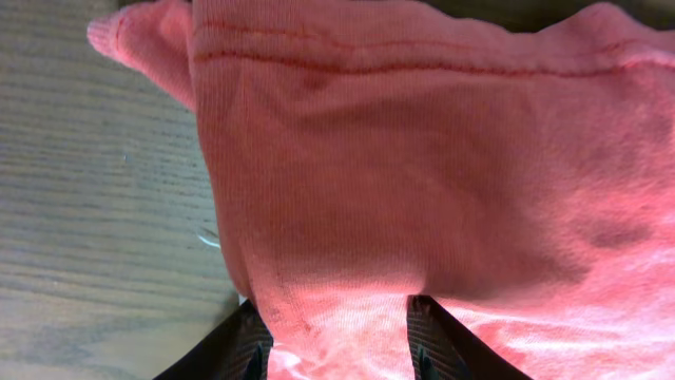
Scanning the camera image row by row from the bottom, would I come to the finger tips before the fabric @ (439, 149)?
yes
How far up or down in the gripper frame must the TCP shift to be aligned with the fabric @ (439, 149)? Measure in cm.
4.1 up
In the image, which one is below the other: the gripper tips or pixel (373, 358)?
pixel (373, 358)
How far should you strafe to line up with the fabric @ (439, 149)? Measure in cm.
2.8 to the right
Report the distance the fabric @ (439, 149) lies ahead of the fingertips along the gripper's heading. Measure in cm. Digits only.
1.7
